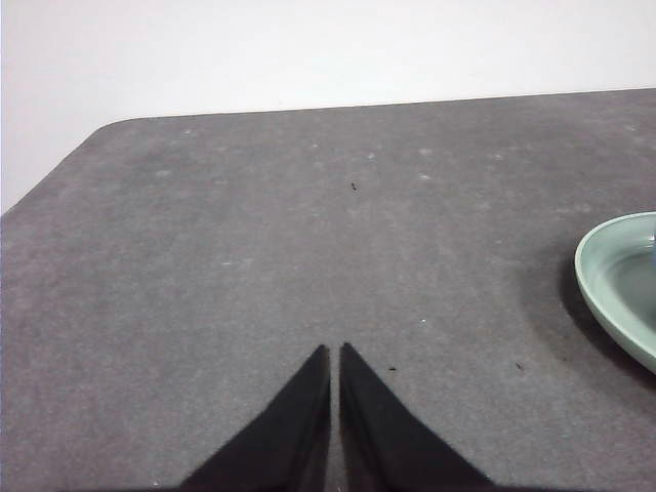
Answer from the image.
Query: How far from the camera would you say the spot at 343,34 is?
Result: 64.2 cm
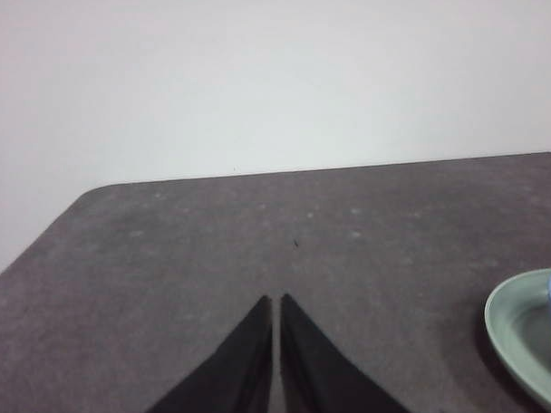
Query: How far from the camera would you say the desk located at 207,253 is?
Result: 48.8 cm
